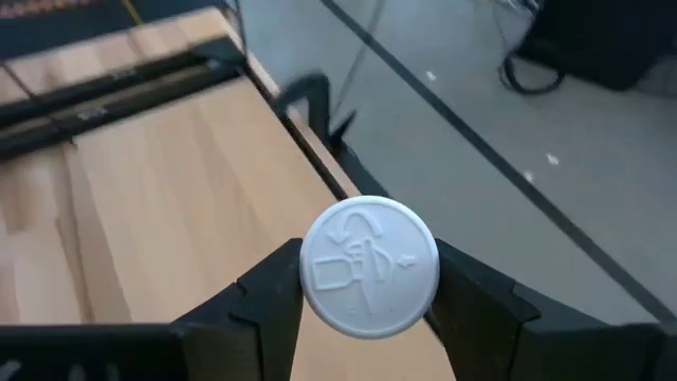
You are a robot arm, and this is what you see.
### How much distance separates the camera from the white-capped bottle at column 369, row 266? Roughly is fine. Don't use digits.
nine centimetres

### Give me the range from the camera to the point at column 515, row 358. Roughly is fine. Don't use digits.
six centimetres

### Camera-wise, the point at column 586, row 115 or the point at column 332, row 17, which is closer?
the point at column 586, row 115

